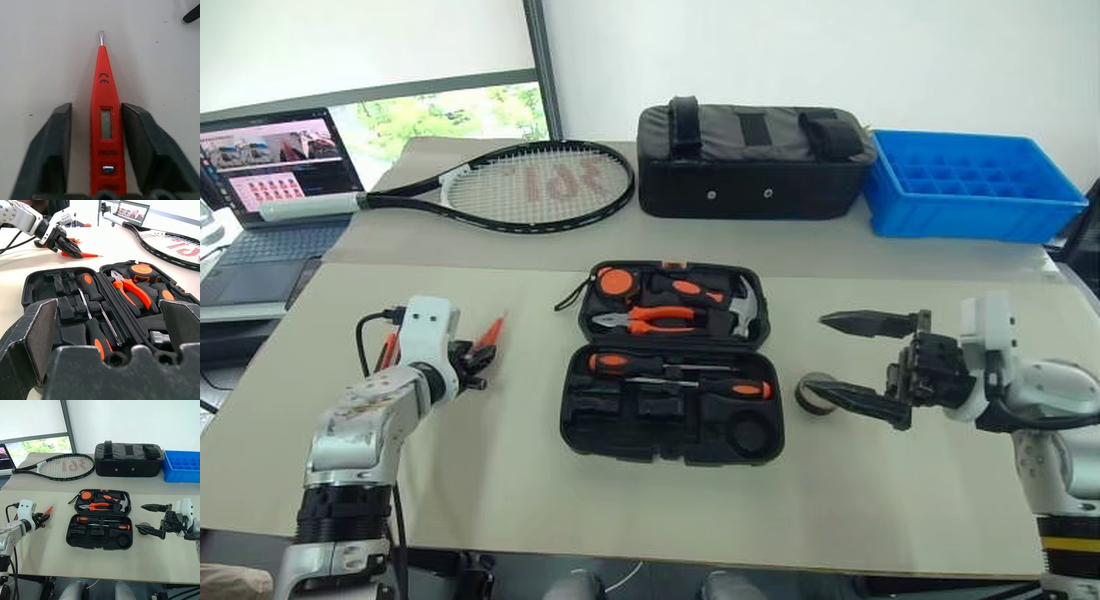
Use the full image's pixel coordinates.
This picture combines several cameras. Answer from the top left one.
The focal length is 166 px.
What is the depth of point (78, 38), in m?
0.125
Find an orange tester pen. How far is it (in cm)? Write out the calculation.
Position in the image: (105, 125)
Edge pixels: (90, 113), (120, 113)
Size in pixels = 120 - 90 = 30 px
Real size ~ 1.7 cm
Depth = focal length * real size / size in pixels = 166 * 1.7 / 30 = 9.4 cm
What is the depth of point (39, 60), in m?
0.118
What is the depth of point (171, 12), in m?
0.135
